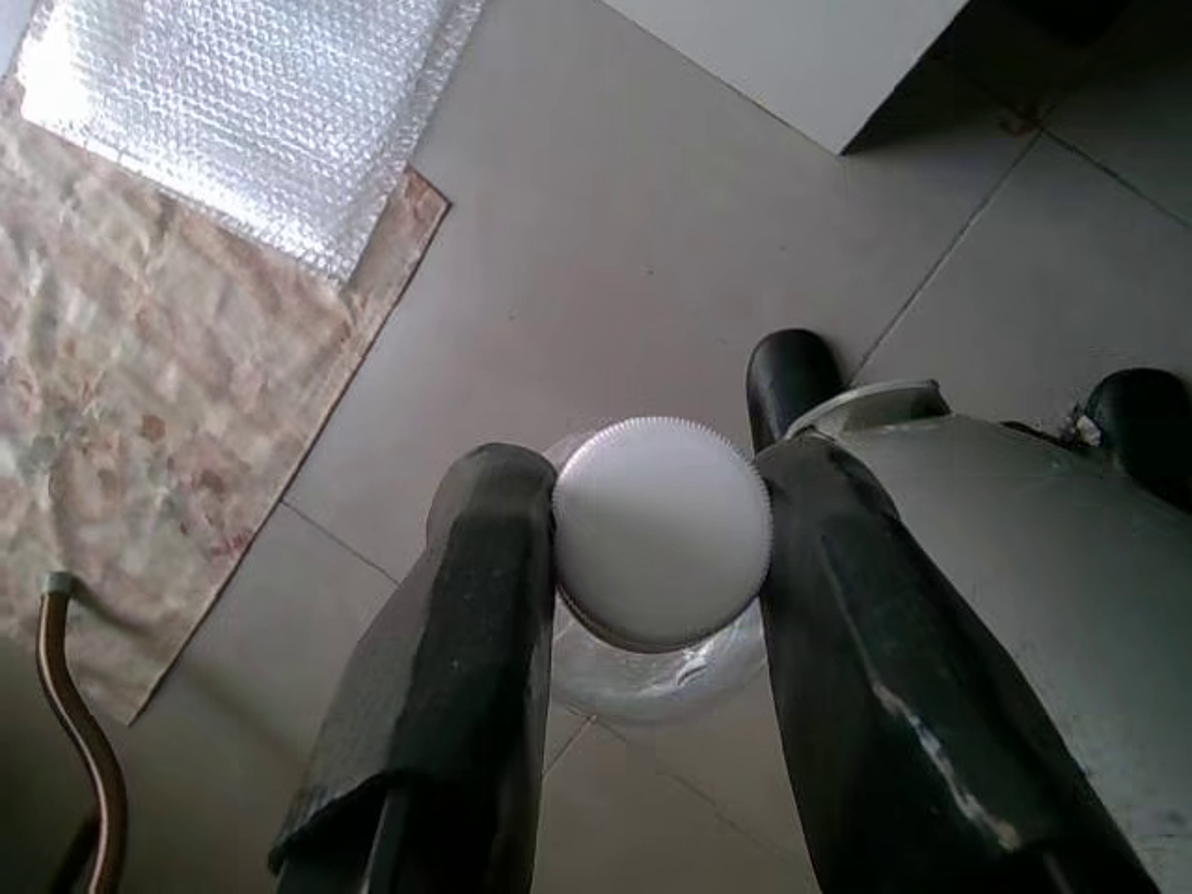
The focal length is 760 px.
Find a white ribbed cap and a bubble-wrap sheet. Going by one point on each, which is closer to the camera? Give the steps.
White ribbed cap: pixel (660, 507), depth ~ 8.6 cm
Bubble-wrap sheet: pixel (280, 112), depth ~ 57.1 cm
Compare the depths: 8.6 < 57.1
Closer to the camera: white ribbed cap
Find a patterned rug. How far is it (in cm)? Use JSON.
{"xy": [176, 358], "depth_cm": 65.6}
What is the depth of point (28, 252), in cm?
65.4
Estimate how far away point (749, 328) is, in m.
0.58
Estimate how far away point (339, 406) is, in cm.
64.4
